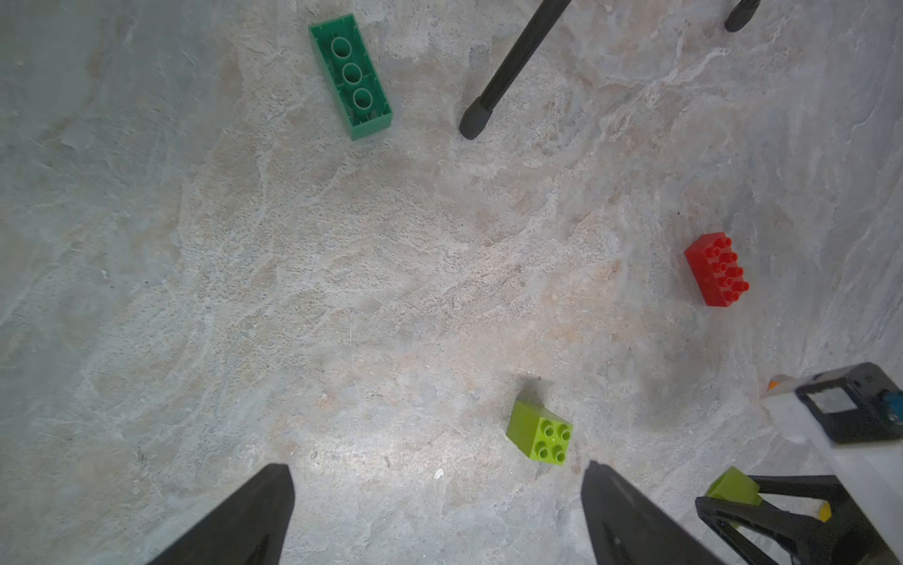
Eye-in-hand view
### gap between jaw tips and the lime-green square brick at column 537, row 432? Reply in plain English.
Distance from the claw tips to the lime-green square brick at column 537, row 432 is estimated at 170mm.

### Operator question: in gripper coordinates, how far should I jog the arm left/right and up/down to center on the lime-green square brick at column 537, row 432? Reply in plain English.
The alignment correction needed for the lime-green square brick at column 537, row 432 in the tool frame is 75mm right and 106mm down.

